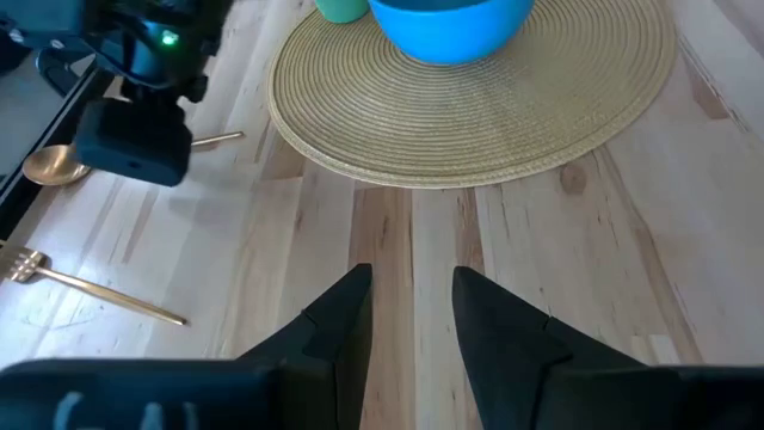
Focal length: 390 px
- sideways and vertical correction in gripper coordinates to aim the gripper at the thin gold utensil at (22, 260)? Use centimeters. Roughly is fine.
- The sideways and vertical offset from the gripper's axis to the thin gold utensil at (22, 260) is 32 centimeters left and 9 centimeters down.
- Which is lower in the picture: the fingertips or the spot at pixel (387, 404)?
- The spot at pixel (387, 404) is lower in the picture.
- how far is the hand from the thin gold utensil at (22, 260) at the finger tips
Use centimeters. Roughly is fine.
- The thin gold utensil at (22, 260) is 38 centimeters away.
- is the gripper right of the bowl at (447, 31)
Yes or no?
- No.
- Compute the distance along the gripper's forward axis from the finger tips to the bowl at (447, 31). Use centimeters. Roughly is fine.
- 23 centimeters more.
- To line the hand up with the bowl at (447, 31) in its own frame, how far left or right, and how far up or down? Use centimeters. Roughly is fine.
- To center the bowl at (447, 31) on the tool axis, the gripper moves 4 centimeters right and 9 centimeters up.
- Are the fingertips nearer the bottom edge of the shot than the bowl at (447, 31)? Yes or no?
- Yes.
